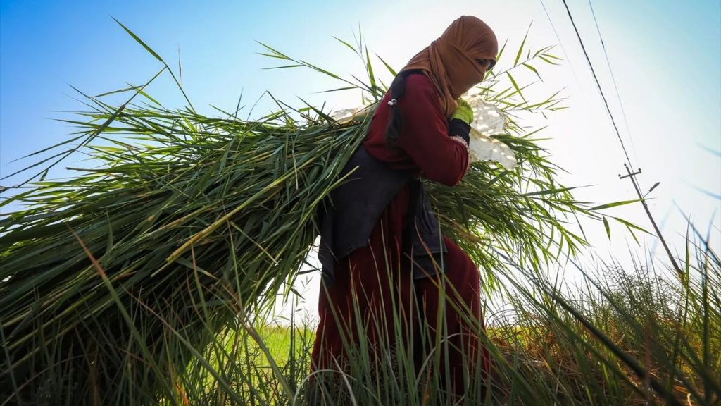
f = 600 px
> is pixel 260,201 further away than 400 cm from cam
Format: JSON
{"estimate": false}
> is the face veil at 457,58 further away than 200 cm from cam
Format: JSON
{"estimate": true}
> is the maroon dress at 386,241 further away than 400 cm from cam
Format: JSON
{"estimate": false}
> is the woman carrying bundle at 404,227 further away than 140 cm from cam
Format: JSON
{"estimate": true}
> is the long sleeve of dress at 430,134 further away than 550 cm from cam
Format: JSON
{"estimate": false}
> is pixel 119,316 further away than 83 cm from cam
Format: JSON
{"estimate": true}
